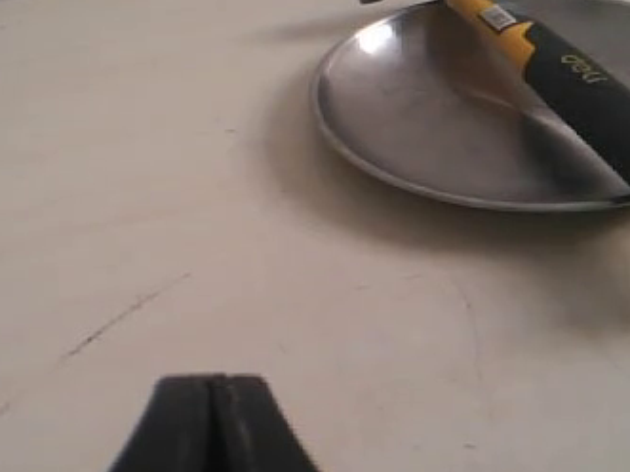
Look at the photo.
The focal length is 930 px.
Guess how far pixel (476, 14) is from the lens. The camera is 18.8 in from pixel (476, 14).
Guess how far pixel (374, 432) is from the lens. The camera is 12.7 in from pixel (374, 432).
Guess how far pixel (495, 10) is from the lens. The camera is 18.6 in from pixel (495, 10).
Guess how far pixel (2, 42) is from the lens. The camera is 23.0 in from pixel (2, 42).
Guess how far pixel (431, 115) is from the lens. The camera is 18.5 in from pixel (431, 115).
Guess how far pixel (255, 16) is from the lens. The camera is 22.8 in from pixel (255, 16).
